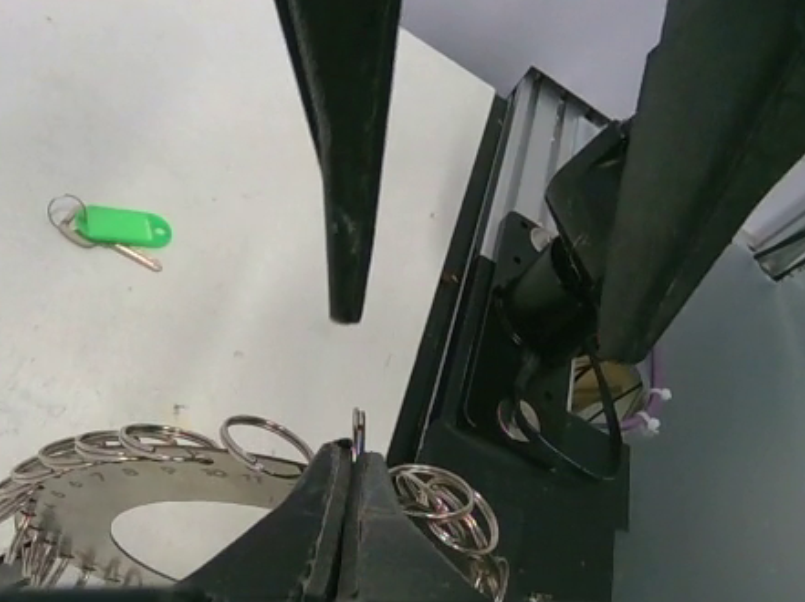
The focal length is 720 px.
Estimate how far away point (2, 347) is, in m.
0.317
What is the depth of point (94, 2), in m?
0.448
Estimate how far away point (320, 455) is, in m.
0.137
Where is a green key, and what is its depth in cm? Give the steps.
Position in the image: (99, 223)
Endpoints: (75, 221), (171, 234)
Size in the image = sqrt((171 - 75)^2 + (234 - 221)^2) = 97 px
Real size ≈ 4.8 cm
Depth = focal length * real size / size in the image = 720 * 4.8 / 97 = 35.6 cm
